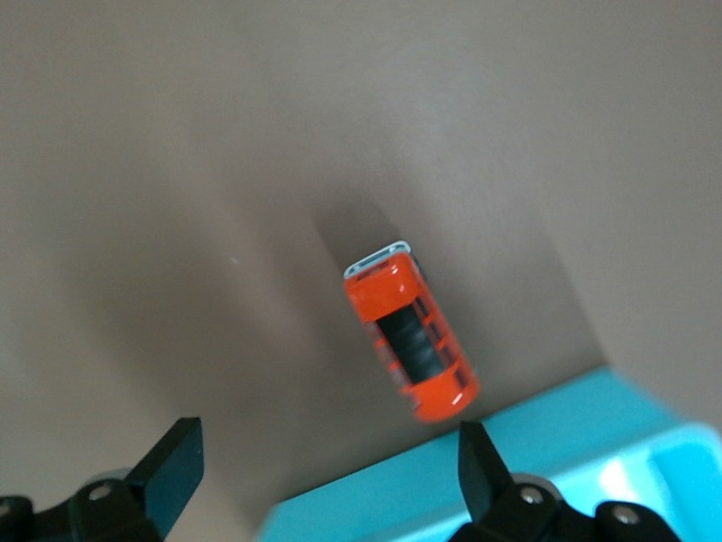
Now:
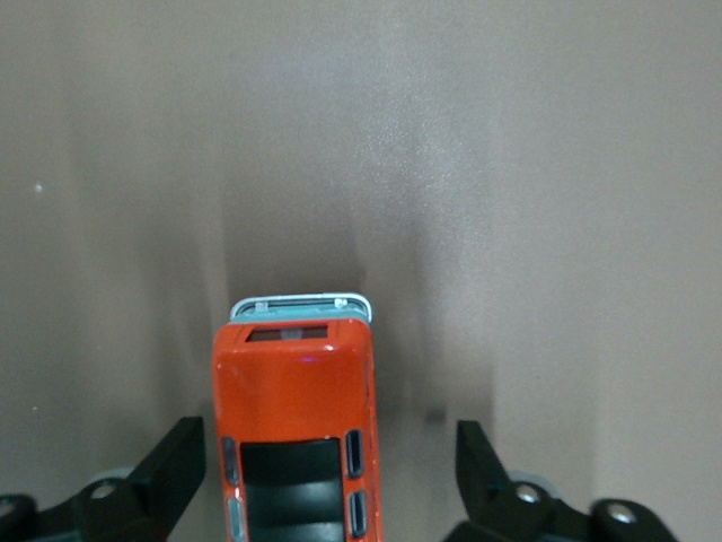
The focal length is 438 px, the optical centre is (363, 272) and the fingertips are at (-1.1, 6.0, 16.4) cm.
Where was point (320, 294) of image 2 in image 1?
[381, 249]
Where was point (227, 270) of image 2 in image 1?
[333, 258]
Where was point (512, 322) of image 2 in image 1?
[486, 220]
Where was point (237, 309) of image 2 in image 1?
[346, 273]
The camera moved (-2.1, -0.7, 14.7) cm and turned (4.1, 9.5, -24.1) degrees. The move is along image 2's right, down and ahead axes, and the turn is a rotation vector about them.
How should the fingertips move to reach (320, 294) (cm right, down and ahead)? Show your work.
Same point in image 1: (381, 249)
Lens distortion: small
Without the rotation = (381, 249) rotated by (-4.1, -9.5, 24.1) degrees = (312, 274)
Parallax in y = 274 - 294 = -20 px
Pixels from centre = 274 - 272 = 2 px
Depth = (focal length * move down - pixels from centre * move ahead) / parallax = (438 * (-0.7) - 2 * 14.7) / (-20) = (-306.6 - 29.4) / (-20) = -336 / (-20) = 16.8 cm
Right of the camera = (x - centre x) * depth / focal length = (320 - 363) * 16.8 / 438 = -1.6 cm
Down from the camera = (y - centre y) * depth / focal length = (294 - 272) * 16.8 / 438 = 0.8 cm
From the fingertips = (right, down, depth) - fingertips = (-1.6, 0.8, 16.8) - (-1.1, 6.0, 16.4) = (-0.5, -5.2, 0.4) cm
Between the fingers? no
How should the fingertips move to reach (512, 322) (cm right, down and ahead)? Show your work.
Same point in image 1: (486, 220)
Lens distortion: small
Without the rotation = (486, 220) rotated by (-4.1, -9.5, 24.1) degrees = (416, 290)
Parallax in x = 416 - 512 = -96 px
Pixels from centre = 416 - 363 = 53 px
Depth = (focal length * move right - pixels from centre * move ahead) / parallax = (438 * (-2.1) - 53 * 14.7) / (-96) = (-919.8 - 779.1) / (-96) = -1698.9 / (-96) = 17.7 cm
Right of the camera = (x - centre x) * depth / focal length = (512 - 363) * 17.7 / 438 = 6.0 cm
Down from the camera = (y - centre y) * depth / focal length = (322 - 272) * 17.7 / 438 = 2.0 cm
From the fingertips = (right, down, depth) - fingertips = (6.0, 2.0, 17.7) - (-1.1, 6.0, 16.4) = (7.1, -4.0, 1.3) cm
Between the fingers? no
